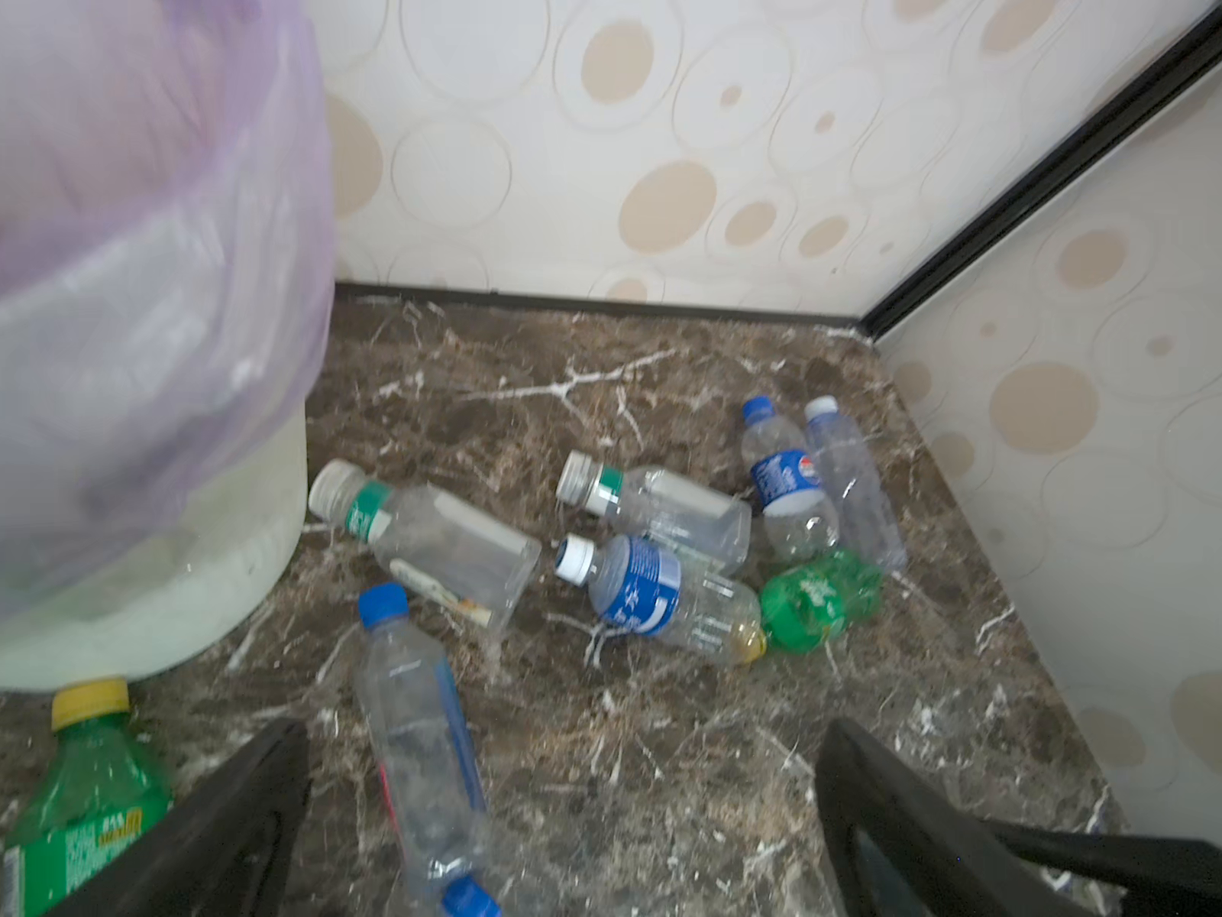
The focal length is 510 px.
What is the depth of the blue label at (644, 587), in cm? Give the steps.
True size ≈ 4.4 cm
Edges: (623, 580), (678, 600)
Size in pixels = √((678 - 623)² + (600 - 580)²) = 59 px
Depth = focal length × true size / size in pixels = 510 × 4.4 / 59 = 38.0 cm
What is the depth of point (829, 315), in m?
0.76
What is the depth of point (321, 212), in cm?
16.2
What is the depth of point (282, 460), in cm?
25.6
